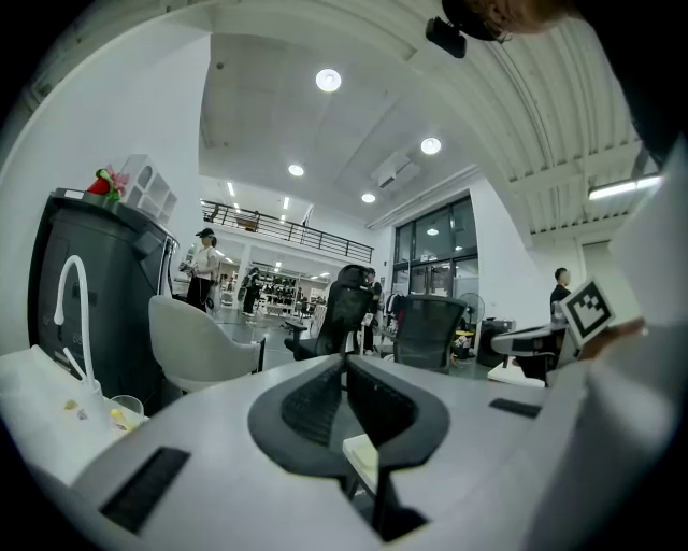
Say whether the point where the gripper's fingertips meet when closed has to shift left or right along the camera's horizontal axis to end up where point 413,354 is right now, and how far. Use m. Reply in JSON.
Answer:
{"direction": "right", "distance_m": 0.517}

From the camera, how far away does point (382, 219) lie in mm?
6707

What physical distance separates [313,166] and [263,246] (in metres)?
3.556

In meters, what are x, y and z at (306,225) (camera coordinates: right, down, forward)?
(-1.495, -2.136, 6.505)

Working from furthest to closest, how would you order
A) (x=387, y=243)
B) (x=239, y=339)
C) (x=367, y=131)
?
(x=387, y=243) > (x=367, y=131) > (x=239, y=339)

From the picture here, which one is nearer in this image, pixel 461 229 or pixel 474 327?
pixel 474 327

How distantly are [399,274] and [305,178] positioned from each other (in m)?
5.355

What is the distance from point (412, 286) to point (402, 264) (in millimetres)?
1002

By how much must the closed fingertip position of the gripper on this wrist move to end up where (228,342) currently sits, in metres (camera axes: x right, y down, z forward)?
(-0.374, 0.159, 0.326)

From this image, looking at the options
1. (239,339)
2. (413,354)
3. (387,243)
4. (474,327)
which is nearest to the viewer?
(413,354)

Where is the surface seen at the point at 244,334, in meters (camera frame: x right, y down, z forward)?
(-1.802, 1.060, 2.622)

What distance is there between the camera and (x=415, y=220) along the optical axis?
604.7 cm

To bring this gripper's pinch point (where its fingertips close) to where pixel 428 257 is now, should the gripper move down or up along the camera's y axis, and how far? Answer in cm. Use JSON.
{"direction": "up", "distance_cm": 69.3}

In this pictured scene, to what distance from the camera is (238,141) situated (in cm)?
401.7

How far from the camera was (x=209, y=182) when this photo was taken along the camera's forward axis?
4.675 m

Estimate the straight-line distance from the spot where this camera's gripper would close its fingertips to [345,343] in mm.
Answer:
1152

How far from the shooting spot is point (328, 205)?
6732mm

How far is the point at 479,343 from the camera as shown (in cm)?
251.0

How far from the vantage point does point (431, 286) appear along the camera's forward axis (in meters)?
4.818

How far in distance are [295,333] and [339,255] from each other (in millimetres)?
5654

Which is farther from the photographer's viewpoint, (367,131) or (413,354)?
(367,131)

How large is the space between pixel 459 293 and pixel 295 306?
546.0 centimetres

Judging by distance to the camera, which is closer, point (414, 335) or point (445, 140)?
point (414, 335)

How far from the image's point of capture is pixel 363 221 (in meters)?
7.736

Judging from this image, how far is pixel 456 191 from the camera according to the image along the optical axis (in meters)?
4.197

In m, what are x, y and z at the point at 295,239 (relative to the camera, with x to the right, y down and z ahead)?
(-1.909, -1.489, 6.259)

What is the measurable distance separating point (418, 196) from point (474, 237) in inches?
95.20
